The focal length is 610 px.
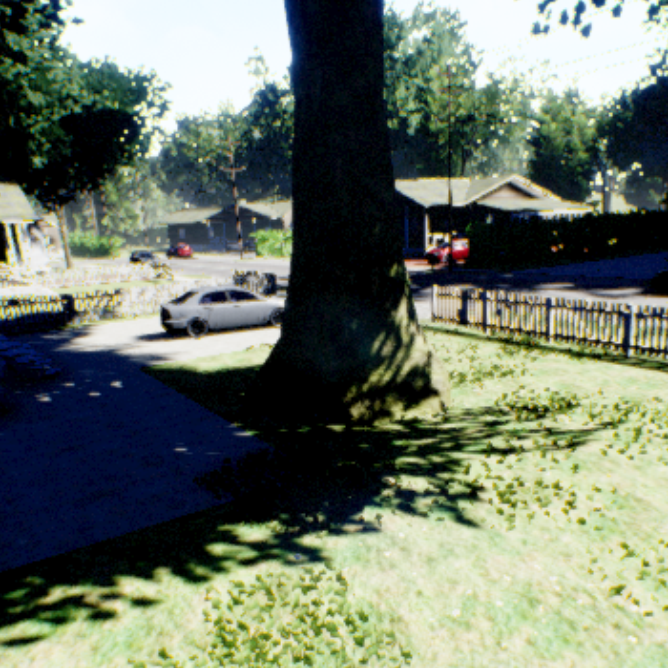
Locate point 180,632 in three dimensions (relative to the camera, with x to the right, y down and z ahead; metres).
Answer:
(-1.47, 2.88, 5.57)

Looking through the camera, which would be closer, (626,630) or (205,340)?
(626,630)

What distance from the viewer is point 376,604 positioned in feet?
18.9

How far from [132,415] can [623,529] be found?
9.83 meters

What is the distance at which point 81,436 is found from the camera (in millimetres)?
11797

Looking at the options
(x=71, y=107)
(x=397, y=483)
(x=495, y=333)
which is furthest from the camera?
(x=71, y=107)

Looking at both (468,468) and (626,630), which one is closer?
(626,630)

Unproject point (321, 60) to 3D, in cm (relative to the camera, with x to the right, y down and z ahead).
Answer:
(-16, -441, 1093)

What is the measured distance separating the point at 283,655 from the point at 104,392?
446 inches

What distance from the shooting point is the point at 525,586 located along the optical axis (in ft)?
19.2

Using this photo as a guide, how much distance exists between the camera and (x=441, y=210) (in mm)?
57938

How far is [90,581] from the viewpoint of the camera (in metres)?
6.62

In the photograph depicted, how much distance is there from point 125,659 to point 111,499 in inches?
150

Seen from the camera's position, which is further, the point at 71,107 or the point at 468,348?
the point at 71,107

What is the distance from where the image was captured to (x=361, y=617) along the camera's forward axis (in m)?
5.53

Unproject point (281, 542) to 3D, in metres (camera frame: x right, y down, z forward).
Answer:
(-0.63, 2.56, 7.14)

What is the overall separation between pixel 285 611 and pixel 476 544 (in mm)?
2380

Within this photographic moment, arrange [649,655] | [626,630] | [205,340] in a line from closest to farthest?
[649,655]
[626,630]
[205,340]

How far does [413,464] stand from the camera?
925cm

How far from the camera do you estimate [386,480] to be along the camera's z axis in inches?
334

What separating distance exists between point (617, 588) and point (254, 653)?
11.7ft

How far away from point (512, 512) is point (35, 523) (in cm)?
634

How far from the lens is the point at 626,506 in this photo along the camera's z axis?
7388 mm
